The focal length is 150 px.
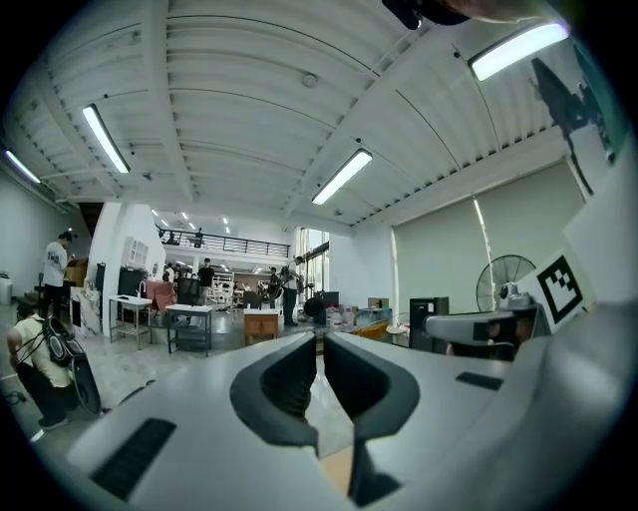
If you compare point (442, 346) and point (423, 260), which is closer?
point (442, 346)

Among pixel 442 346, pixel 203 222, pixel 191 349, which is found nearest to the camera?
pixel 442 346

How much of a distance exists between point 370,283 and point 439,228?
6.543 feet

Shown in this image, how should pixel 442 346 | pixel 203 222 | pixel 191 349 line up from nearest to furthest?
pixel 442 346 < pixel 191 349 < pixel 203 222

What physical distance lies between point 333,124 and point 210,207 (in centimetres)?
279.8

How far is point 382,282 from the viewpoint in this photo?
10.735ft

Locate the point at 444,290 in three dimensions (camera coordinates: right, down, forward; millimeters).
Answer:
(2259, 634, 2162)

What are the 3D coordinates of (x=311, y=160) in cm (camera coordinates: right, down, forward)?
(-7.3, -137.0, 195.5)

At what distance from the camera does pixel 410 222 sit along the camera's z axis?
296.6 cm

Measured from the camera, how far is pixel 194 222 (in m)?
4.84

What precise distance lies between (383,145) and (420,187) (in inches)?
50.96

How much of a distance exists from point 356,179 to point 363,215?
140.2 cm

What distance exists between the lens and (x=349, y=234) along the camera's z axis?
431.5 cm

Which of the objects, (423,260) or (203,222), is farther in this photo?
(203,222)

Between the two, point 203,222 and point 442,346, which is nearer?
point 442,346

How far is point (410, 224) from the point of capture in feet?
9.71

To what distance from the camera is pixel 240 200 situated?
115.59 inches

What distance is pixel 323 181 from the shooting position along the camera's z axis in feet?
7.93

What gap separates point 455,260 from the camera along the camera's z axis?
6.769 feet

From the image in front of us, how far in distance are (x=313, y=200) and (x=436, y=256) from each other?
247.3cm

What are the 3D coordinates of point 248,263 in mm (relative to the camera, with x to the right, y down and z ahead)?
(-2665, 344, 5612)

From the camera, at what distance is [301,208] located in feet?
11.06

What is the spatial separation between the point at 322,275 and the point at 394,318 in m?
3.60
